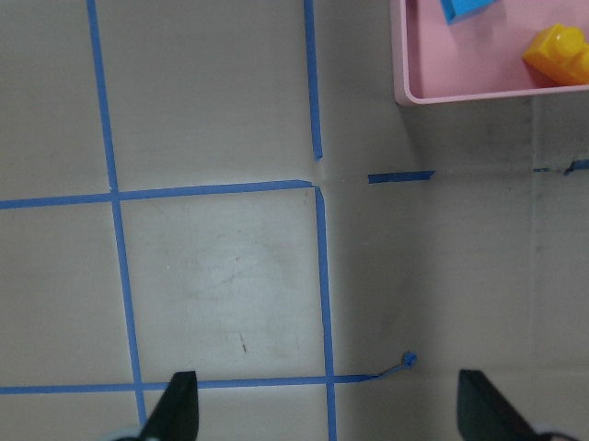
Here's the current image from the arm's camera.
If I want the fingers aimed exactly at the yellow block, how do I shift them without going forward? 9.4 inches right, then 7.6 inches up
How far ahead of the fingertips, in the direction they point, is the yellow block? 10.9 inches
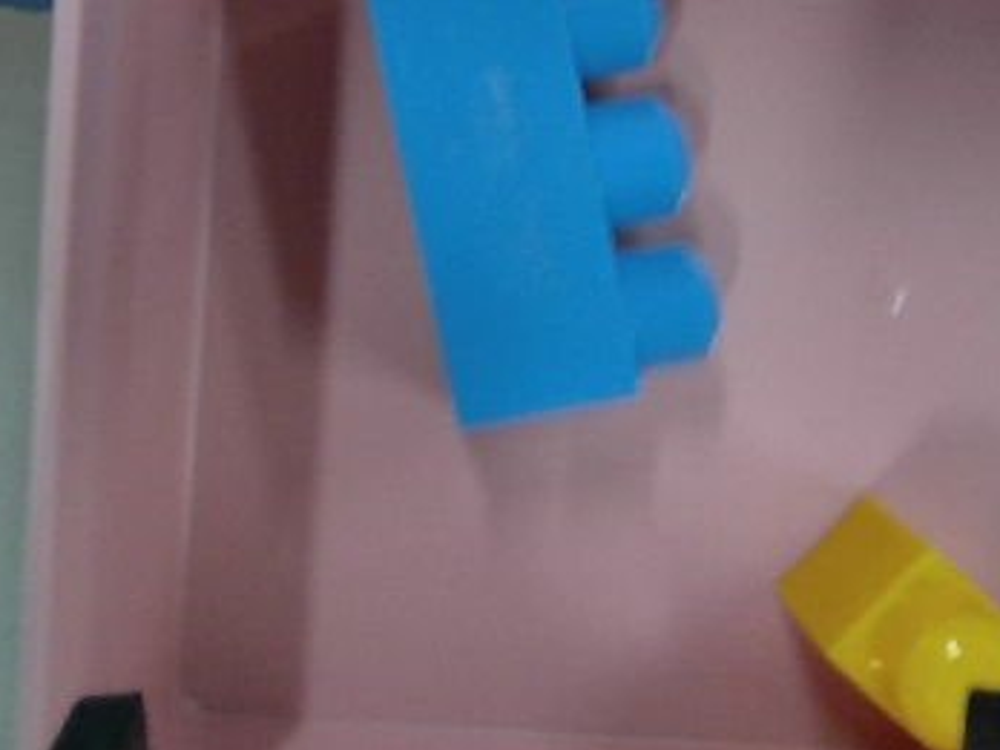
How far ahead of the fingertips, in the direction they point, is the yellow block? 4.3 inches
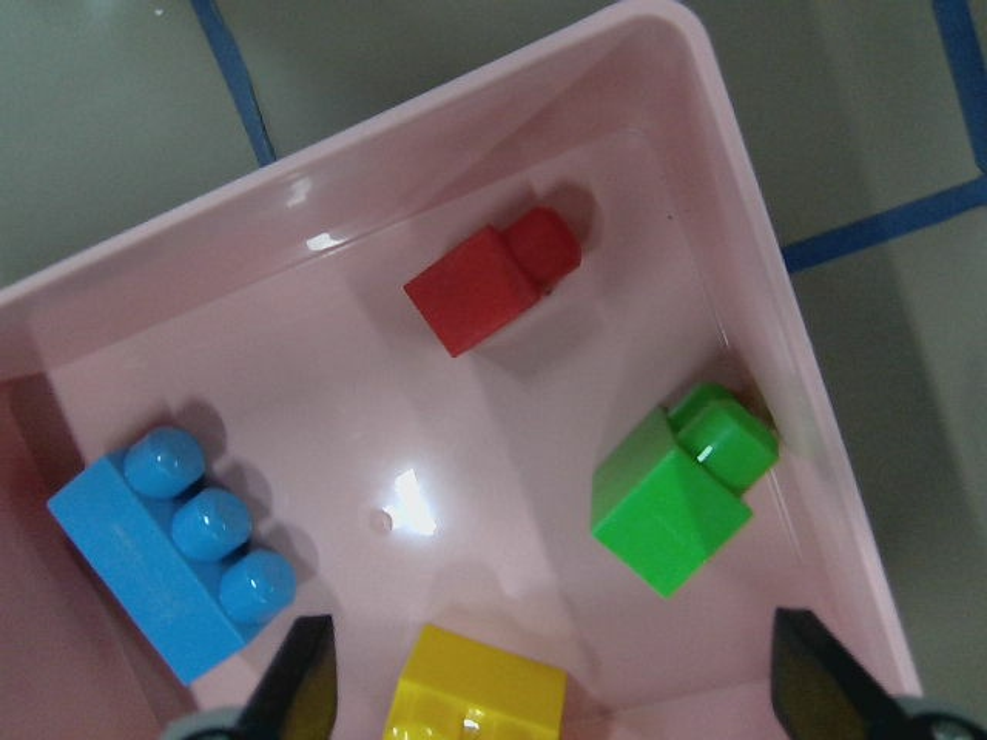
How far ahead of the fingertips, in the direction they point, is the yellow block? 4.3 inches
